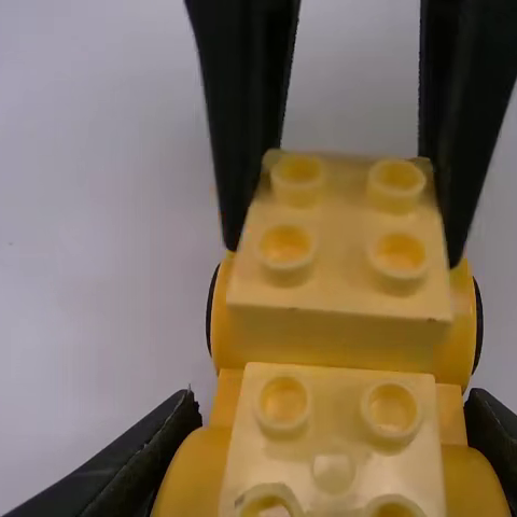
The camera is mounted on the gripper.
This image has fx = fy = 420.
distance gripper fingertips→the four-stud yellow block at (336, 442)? 3.1 cm.
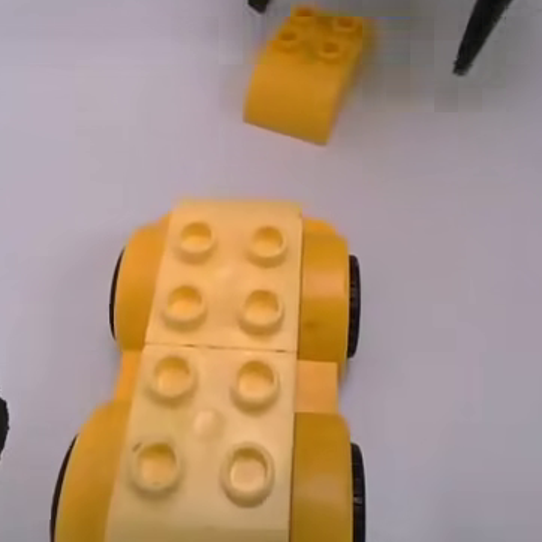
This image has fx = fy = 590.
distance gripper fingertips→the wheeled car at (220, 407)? 2.2 cm.
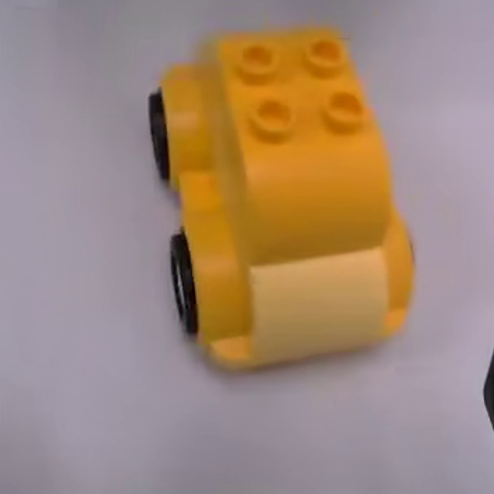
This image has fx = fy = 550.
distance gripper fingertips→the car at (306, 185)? 4.6 cm.
